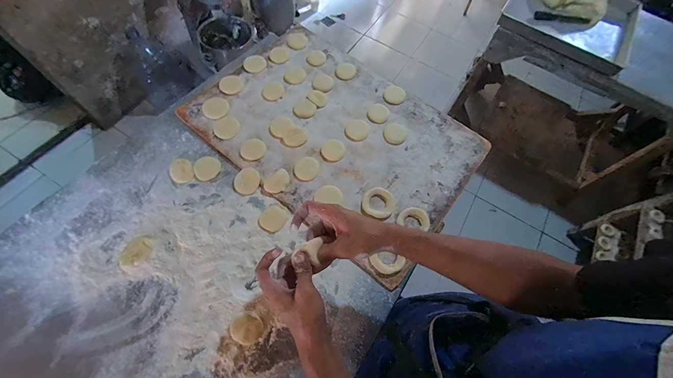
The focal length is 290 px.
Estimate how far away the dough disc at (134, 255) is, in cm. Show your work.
Opposite edges: (118, 262), (153, 241)
True size ≈ 7.1 cm
Size in the image = √((153 - 118)² + (262 - 241)²) = 41 px
Depth = focal length × true size / size in the image = 290 × 7.1 / 41 = 50.2 cm
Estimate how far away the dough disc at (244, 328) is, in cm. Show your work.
Opposite edges: (228, 329), (264, 329)
True size ≈ 5.9 cm
Size in the image = 264 - 228 = 36 px
Depth = focal length × true size / size in the image = 290 × 5.9 / 36 = 47.5 cm
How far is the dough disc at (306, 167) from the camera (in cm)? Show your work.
Opposite edges: (293, 168), (319, 168)
True size ≈ 5.5 cm
Size in the image = 319 - 293 = 26 px
Depth = focal length × true size / size in the image = 290 × 5.5 / 26 = 61.3 cm
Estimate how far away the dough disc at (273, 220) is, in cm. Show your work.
Opposite edges: (281, 207), (265, 231)
True size ≈ 5.5 cm
Size in the image = √((281 - 265)² + (231 - 207)²) = 29 px
Depth = focal length × true size / size in the image = 290 × 5.5 / 29 = 55.0 cm
